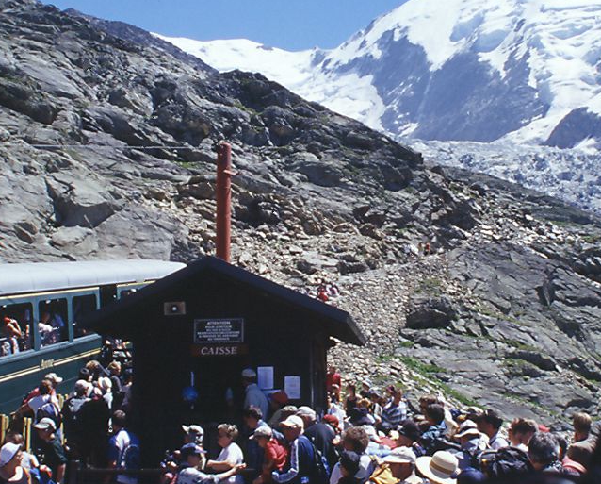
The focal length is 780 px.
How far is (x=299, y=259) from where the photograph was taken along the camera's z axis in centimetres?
4210

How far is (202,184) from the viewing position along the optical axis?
1812 inches

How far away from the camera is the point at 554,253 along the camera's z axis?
51.8 meters

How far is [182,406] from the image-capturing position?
1256cm

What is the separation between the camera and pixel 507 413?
83.9ft

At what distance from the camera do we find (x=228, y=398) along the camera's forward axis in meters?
12.3

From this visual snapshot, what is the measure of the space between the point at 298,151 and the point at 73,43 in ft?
66.6

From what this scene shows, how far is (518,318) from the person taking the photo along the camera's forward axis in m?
39.6

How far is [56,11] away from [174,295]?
207 ft

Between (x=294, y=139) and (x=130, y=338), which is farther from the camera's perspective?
(x=294, y=139)

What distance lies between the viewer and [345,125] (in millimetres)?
60424

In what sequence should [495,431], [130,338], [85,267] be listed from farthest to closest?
[85,267], [130,338], [495,431]

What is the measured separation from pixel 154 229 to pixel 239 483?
95.7ft

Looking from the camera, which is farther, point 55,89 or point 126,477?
point 55,89

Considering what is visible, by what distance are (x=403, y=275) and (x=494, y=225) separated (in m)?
17.5

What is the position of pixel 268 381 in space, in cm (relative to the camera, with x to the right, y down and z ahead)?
(-52, 224, 1254)

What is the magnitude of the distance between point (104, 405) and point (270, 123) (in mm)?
50397

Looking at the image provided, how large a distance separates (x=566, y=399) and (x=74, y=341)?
61.5 feet

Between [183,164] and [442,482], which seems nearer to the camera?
[442,482]

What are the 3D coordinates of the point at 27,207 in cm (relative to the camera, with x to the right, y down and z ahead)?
(-1122, -144, 3289)

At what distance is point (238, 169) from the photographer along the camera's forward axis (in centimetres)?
4903

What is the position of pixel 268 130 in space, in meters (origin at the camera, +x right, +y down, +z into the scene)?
(-2.36, -8.40, 59.23)

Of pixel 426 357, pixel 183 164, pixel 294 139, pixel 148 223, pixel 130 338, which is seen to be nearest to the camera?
pixel 130 338
